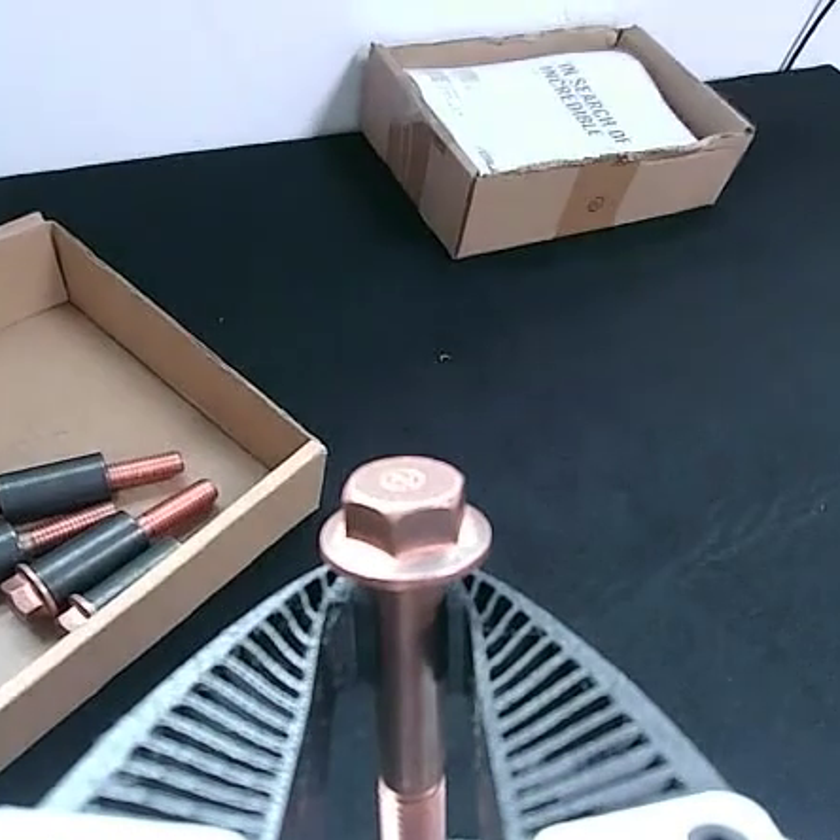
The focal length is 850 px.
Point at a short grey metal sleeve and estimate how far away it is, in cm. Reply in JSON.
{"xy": [33, 492], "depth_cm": 37.2}
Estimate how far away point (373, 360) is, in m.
0.486
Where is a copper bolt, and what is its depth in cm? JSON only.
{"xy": [403, 538], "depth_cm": 11.8}
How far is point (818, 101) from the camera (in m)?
0.821
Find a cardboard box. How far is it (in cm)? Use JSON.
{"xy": [479, 212], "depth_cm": 53.5}
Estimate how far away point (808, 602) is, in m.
0.438
